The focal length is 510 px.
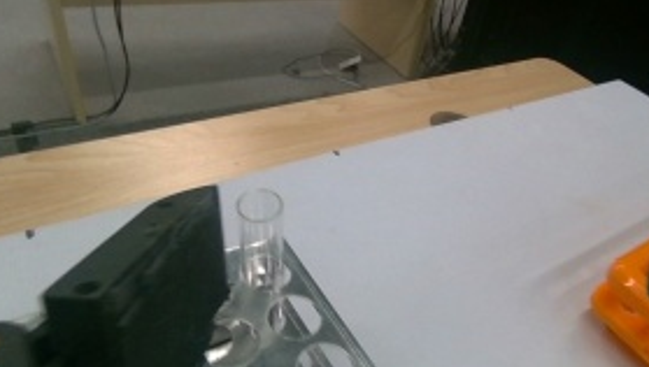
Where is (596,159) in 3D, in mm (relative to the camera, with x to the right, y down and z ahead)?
(241, -22, 422)

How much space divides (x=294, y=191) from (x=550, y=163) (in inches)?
8.66

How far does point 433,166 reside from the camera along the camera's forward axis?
38.7cm

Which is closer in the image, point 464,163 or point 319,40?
point 464,163

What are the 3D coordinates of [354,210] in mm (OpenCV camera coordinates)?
(21, 18, 337)

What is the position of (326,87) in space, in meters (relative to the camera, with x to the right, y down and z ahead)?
(0.014, -0.347, 1.848)

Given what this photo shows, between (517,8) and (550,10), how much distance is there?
8.8 centimetres

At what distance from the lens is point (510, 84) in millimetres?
560

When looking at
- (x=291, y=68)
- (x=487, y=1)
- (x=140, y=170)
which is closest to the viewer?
(x=140, y=170)

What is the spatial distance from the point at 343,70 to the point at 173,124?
2.301ft

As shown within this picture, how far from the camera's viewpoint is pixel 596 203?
1.224ft

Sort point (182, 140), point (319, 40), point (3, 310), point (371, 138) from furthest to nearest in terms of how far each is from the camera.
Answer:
1. point (319, 40)
2. point (371, 138)
3. point (182, 140)
4. point (3, 310)

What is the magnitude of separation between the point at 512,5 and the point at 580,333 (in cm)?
126.6

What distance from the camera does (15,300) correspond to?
26.2cm

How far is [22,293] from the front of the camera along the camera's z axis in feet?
0.870

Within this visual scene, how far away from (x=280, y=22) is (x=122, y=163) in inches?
78.84

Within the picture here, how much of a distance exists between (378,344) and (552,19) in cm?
134.1

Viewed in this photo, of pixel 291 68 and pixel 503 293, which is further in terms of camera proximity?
pixel 291 68

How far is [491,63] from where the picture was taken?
1.447 metres

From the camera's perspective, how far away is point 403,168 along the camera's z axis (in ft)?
1.250

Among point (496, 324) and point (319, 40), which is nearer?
point (496, 324)

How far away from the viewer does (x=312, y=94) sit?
1.795 meters

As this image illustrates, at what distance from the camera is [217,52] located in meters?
1.964
